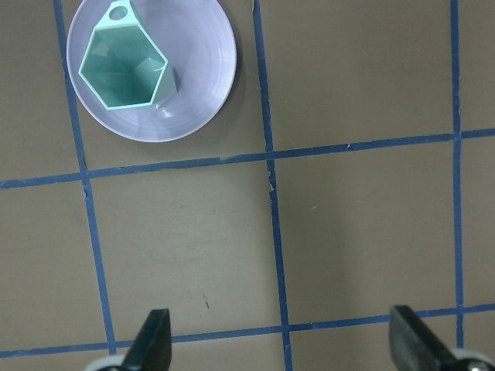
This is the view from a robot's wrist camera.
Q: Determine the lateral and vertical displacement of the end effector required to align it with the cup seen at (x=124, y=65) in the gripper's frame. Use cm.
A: left: 16.2 centimetres and up: 17.4 centimetres
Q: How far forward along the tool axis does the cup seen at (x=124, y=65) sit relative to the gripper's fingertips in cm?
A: 28.6 centimetres
